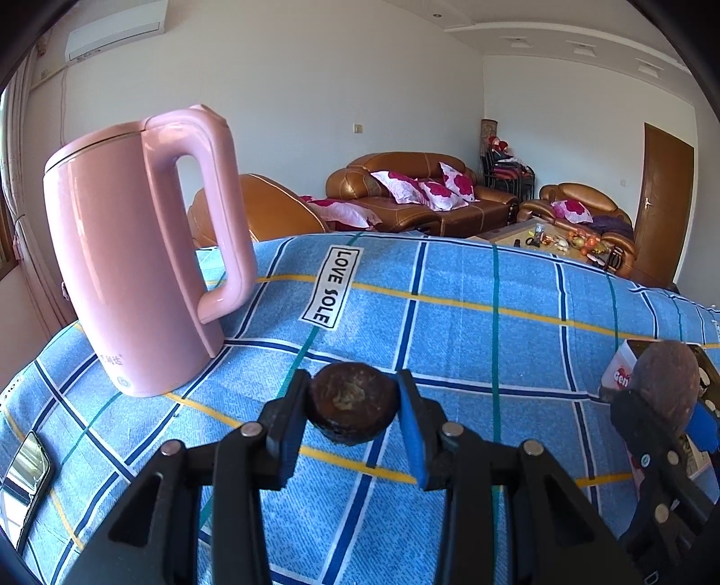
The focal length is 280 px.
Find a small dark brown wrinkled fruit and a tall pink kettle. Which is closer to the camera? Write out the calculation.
Small dark brown wrinkled fruit: at (353, 401), depth ≈ 9.8 cm
Tall pink kettle: at (146, 309), depth ≈ 16.5 cm
Depths: 9.8 < 16.5
Closer to the camera: small dark brown wrinkled fruit
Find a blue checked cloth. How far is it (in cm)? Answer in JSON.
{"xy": [481, 319], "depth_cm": 23.1}
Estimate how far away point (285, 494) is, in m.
0.13
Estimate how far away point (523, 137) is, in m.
2.90
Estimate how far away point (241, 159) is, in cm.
176.1
